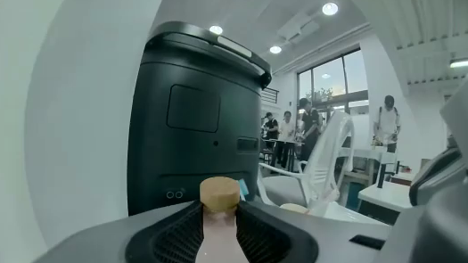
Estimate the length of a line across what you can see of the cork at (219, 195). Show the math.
Actual span ≈ 3.1 cm
Edge pixels: (200, 195), (239, 195)
Apparent span = 239 − 200 = 39 px
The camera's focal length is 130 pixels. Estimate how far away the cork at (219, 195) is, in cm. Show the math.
Depth = focal length × actual span / apparent span = 130 × 3.1 / 39 = 10.3 cm
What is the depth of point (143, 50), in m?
0.265
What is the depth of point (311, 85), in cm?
523.1
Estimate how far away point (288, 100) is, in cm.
615.4
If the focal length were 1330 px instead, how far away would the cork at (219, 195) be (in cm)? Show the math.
Depth = focal length × actual span / apparent span = 1330 × 3.1 / 39 = 105.7 cm
